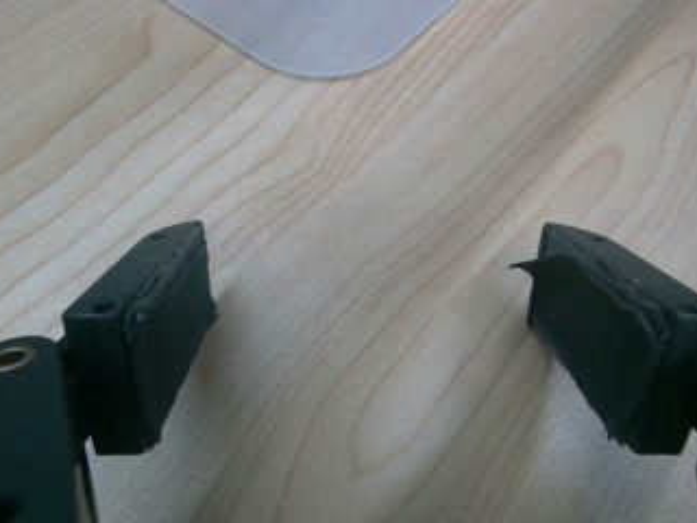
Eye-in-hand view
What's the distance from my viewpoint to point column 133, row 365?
approx. 64 mm
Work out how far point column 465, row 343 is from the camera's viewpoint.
approx. 102 mm
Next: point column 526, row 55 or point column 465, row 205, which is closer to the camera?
point column 465, row 205
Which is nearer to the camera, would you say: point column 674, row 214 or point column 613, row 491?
point column 613, row 491
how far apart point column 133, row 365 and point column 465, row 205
approx. 83 mm
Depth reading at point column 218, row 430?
approx. 93 mm
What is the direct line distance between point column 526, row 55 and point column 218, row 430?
approx. 131 mm
